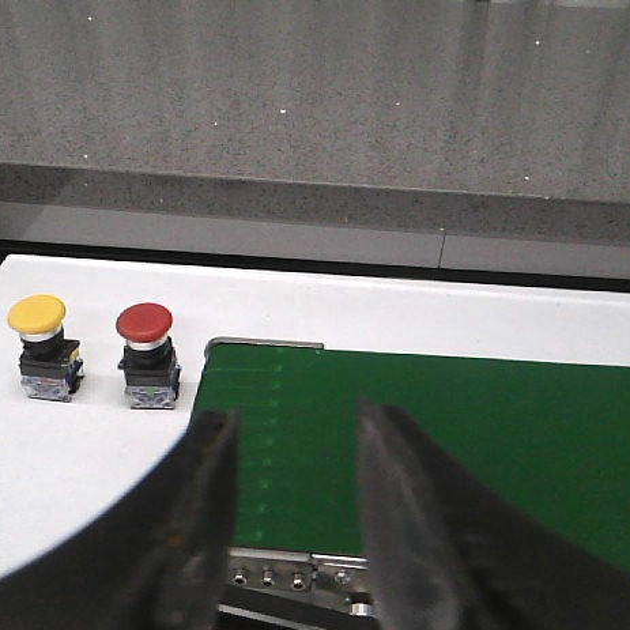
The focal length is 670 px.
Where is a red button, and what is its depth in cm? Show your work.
Position in the image: (144, 323)
Edge pixels: (117, 323), (172, 323)
Apparent size = 172 - 117 = 55 px
Real size ≈ 3.7 cm
Distance = focal length · real size / apparent size = 670 · 3.7 / 55 = 45.1 cm
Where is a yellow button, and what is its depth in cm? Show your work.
Position in the image: (38, 313)
Edge pixels: (8, 314), (64, 314)
Apparent size = 64 - 8 = 56 px
Real size ≈ 3.7 cm
Distance = focal length · real size / apparent size = 670 · 3.7 / 56 = 44.3 cm
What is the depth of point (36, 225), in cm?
65.0
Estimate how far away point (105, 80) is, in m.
0.776
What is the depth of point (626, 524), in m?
0.350
